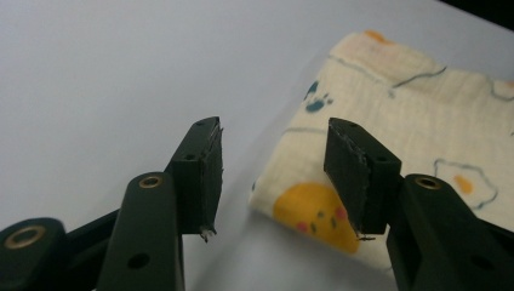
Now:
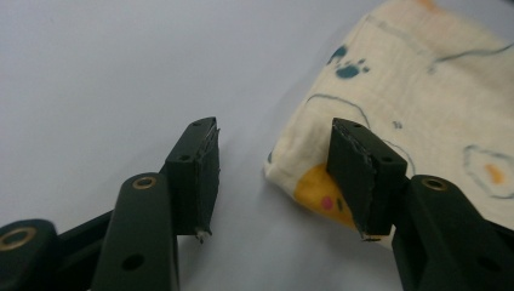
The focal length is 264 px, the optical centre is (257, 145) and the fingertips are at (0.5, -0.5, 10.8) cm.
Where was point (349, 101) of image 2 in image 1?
[317, 131]
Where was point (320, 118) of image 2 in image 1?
[293, 148]
